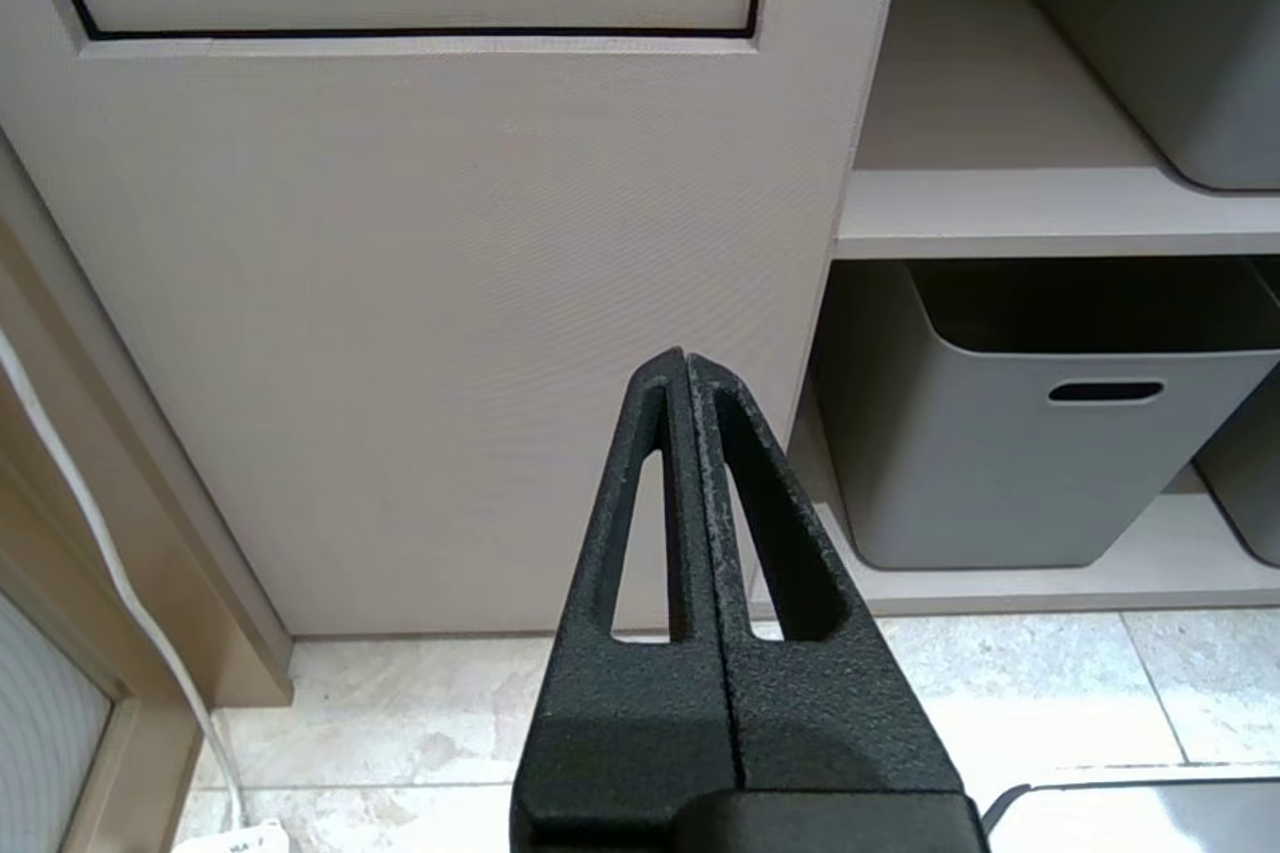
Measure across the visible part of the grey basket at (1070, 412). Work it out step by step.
Physical span ≈ 32.1 cm
Edge pixels: (823, 416), (1232, 411)
Span in the image = sqrt((1232 - 823)^2 + (416 - 411)^2) = 409 px
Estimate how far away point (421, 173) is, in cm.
43.0
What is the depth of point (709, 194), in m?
0.446
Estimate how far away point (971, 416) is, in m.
0.629
